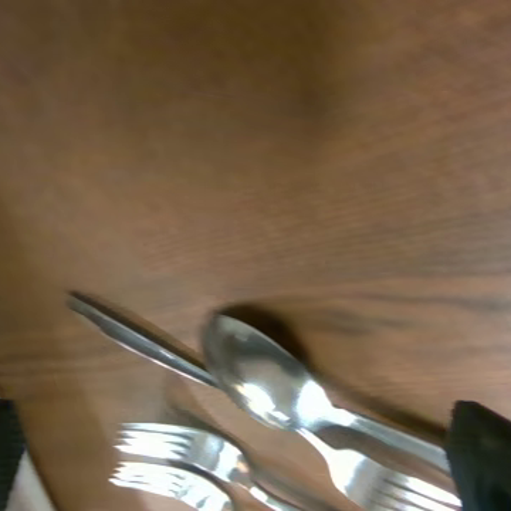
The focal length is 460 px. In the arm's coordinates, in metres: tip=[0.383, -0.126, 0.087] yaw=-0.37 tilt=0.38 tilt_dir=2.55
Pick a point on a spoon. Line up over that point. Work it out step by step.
Spoon: at (264, 378)
Going straight down, the gripper lands at: (321, 265)
Error right in the image ~ -0.019 m
Error up in the image ~ -0.053 m
Image right, in the arm's axes = (cos(yaw), sin(yaw)) = (cos(-0.37), sin(-0.37)) = (0.932, -0.362)
Image up, in the arm's axes = (-sin(yaw), cos(yaw)) = (0.362, 0.932)
Move = error right * image right + error up * image up = -0.019 * (0.932, -0.362) + (-0.053) * (0.362, 0.932) = (-0.037, -0.043) m
Target = tip + move = (0.383, -0.126) + (-0.037, -0.043) = (0.346, -0.169) m
Length of the move = sqrt((-0.037)**2 + (-0.043)**2) = 0.057 m
Lined up before the move (within 0.02 m)? 0.057 >= 0.02, so no
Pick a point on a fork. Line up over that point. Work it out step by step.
Fork: at (169, 481)
Going straight down, the gripper lands at: (321, 265)
Error right in the image ~ -0.074 m
Error up in the image ~ -0.139 m
Image right, in the arm's axes = (cos(yaw), sin(yaw)) = (cos(-0.37), sin(-0.37)) = (0.932, -0.362)
Image up, in the arm's axes = (-sin(yaw), cos(yaw)) = (0.362, 0.932)
Move = error right * image right + error up * image up = -0.074 * (0.932, -0.362) + (-0.139) * (0.362, 0.932) = (-0.119, -0.103) m
Target = tip + move = (0.383, -0.126) + (-0.119, -0.103) = (0.264, -0.229) m
Length of the move = sqrt((-0.119)**2 + (-0.103)**2) = 0.157 m
Lined up before the move (within 0.02 m)? 0.157 >= 0.02, so no
